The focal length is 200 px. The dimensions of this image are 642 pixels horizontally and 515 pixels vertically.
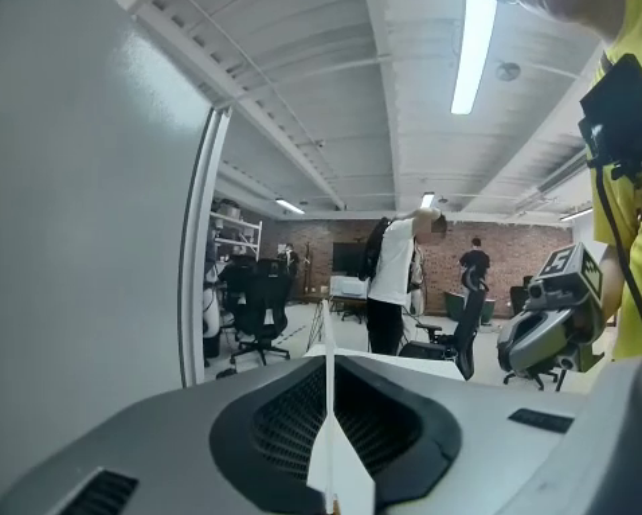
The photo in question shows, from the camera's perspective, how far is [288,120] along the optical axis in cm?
240.8

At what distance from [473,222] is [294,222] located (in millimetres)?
4631

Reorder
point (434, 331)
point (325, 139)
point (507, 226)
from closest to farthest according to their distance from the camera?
1. point (434, 331)
2. point (325, 139)
3. point (507, 226)

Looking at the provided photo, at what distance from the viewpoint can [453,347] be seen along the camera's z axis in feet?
4.305

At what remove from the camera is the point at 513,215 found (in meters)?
3.976

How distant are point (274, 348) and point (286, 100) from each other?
2.948 m

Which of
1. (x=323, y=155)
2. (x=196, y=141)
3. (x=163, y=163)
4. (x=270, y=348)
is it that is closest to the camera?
(x=163, y=163)

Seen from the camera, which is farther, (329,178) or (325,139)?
(329,178)

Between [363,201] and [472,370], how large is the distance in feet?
14.123

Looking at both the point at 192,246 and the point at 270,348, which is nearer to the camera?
the point at 192,246

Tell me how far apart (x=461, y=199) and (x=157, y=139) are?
17.461ft

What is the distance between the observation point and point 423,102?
175.7cm

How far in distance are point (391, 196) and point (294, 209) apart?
2363 millimetres

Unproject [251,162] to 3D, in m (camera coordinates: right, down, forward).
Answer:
(-1.360, -1.846, 3.635)

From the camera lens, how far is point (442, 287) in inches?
177.23

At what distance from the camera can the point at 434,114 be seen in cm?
190.8

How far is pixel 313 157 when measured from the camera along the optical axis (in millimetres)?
3373

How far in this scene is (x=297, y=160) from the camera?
3188mm

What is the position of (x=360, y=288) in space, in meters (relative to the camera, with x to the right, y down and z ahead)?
(0.498, 0.393, 2.509)

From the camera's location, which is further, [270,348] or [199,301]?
[270,348]

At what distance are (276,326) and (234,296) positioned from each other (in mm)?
759

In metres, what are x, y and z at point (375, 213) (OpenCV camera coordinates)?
(1.334, -1.095, 4.805)

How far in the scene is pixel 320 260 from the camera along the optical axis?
197.81 inches
